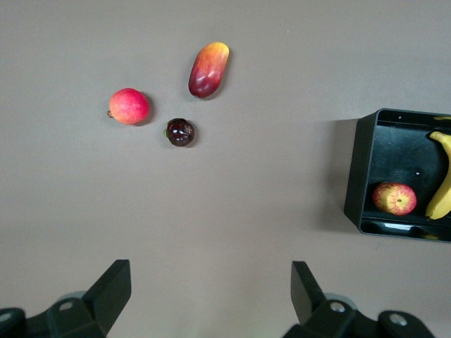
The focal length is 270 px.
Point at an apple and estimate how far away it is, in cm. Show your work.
Pixel: (393, 197)
Edges: (390, 212), (399, 183)
Size in pixels = √((399 - 390)² + (212 - 183)²) = 30 px
True size ≈ 6.4 cm
Depth = focal length · true size / size in pixels = 270 · 6.4 / 30 = 57.6 cm
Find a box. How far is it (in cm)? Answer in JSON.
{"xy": [395, 151], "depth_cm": 60.4}
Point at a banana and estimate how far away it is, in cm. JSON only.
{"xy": [439, 207], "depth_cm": 57.0}
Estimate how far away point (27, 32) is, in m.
0.606
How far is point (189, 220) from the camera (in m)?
0.642
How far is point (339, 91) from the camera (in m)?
0.597
